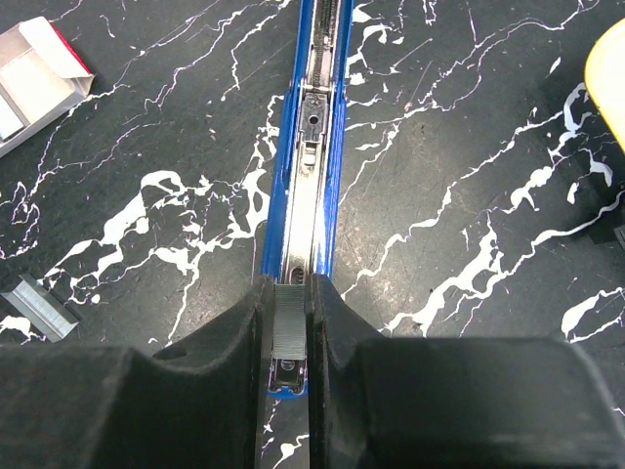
the surface at (142, 78) depth from viewpoint - 19.6 cm.
the surface at (212, 290) camera range - 19.4 cm.
viewer distance to the surface at (434, 173) - 20.0 cm.
the surface at (314, 160) depth - 17.5 cm.
the surface at (46, 163) camera distance - 19.3 cm.
viewer distance to the surface at (79, 199) - 19.3 cm.
est. distance the surface at (432, 390) to the surface at (142, 78) - 21.3 cm.
the surface at (432, 390) depth - 3.1 cm.
